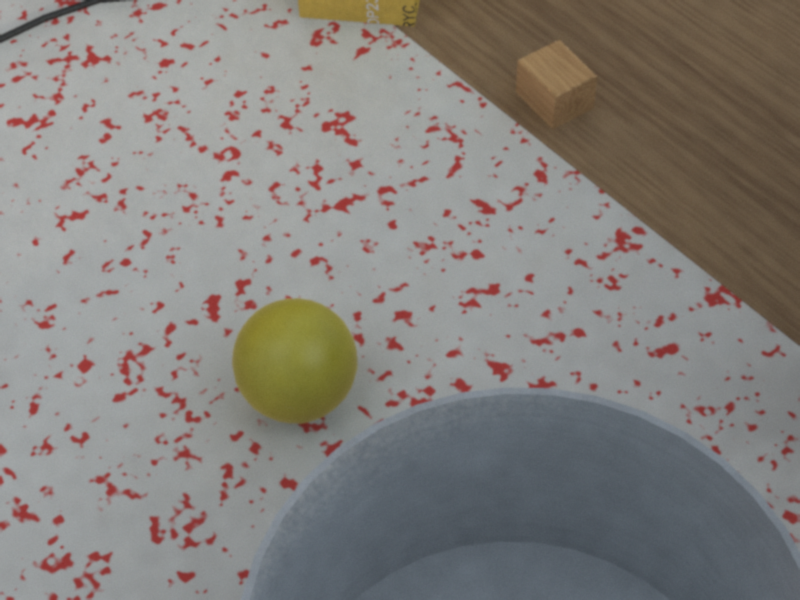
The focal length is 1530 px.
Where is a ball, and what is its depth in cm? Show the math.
Pixel: (294, 360)
Edges: (294, 298), (294, 423)
Apparent size = 423 - 298 = 125 px
Real size ≈ 5.6 cm
Distance from the camera = focal length × real size / apparent size = 1530 × 5.6 / 125 = 68.5 cm
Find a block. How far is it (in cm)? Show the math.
Pixel: (556, 84)
Edges: (527, 55), (584, 112)
Apparent size = √((584 - 527)² + (112 - 55)²) = 81 px
Real size ≈ 4.3 cm
Distance from the camera = focal length × real size / apparent size = 1530 × 4.3 / 81 = 81.2 cm
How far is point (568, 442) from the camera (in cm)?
59.8
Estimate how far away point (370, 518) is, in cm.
61.0
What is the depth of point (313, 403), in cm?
67.4
